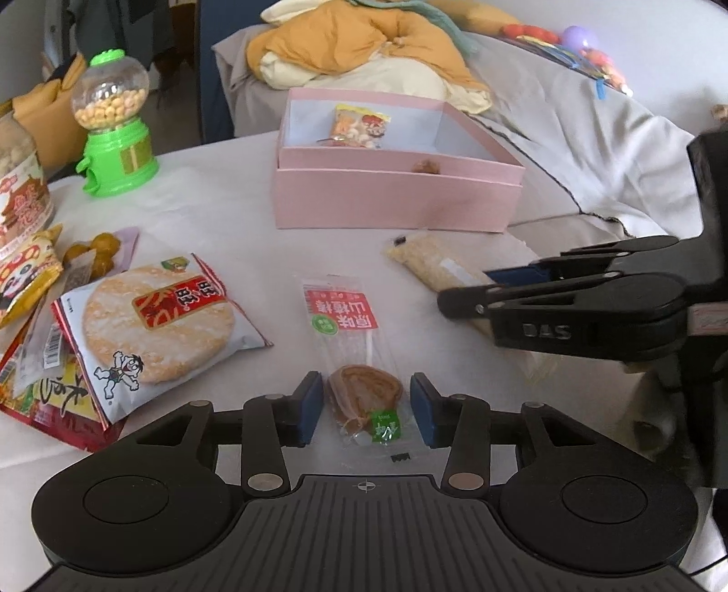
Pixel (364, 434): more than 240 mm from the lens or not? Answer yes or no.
no
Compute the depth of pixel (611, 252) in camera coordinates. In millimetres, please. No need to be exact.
160 mm
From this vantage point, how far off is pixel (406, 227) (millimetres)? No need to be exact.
266 mm
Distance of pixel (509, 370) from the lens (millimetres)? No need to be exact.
186 mm
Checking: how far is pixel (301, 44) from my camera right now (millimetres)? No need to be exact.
734 mm
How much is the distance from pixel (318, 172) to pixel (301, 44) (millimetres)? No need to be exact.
819 mm
